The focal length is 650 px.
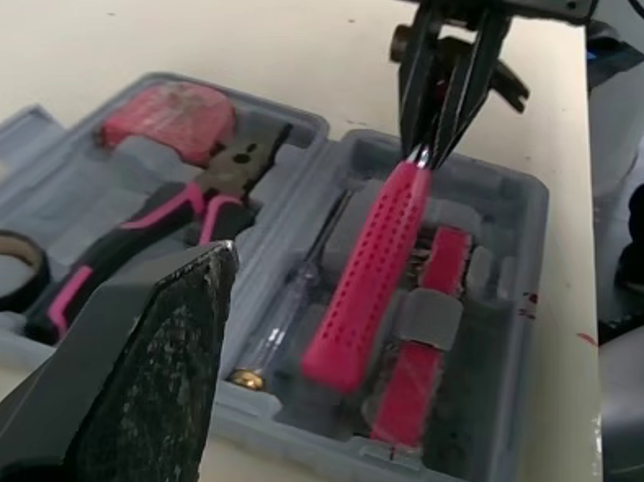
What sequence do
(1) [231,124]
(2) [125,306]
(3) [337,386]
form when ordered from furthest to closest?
(1) [231,124] → (3) [337,386] → (2) [125,306]

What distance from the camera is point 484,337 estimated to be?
26.4 centimetres

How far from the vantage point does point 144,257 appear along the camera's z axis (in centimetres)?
28.2

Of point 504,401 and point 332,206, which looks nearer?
point 504,401

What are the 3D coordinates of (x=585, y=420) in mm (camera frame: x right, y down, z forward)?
(104, 71, 249)

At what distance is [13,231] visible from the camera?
28.1 cm

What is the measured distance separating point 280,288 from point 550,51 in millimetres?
360

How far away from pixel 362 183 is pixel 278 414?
0.137 m

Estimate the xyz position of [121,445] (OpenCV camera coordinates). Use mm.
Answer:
(-19, 20, 66)

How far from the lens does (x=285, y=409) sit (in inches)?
9.05

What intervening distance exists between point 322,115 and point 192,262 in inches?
12.50

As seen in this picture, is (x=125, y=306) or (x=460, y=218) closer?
(x=125, y=306)

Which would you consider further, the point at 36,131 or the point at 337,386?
the point at 36,131

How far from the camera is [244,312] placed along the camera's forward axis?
255 mm

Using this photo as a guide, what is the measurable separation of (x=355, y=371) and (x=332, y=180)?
0.117m

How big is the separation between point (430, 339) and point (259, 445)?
0.242ft

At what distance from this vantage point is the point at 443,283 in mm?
273

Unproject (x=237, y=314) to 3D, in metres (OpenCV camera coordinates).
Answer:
(-0.031, 0.028, 0.255)

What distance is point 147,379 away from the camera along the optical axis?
7.2 cm

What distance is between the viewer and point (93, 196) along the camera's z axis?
30.6 centimetres

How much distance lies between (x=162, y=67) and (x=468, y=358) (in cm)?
27.9

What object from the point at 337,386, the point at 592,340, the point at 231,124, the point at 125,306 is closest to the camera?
the point at 125,306

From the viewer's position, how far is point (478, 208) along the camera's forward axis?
327mm
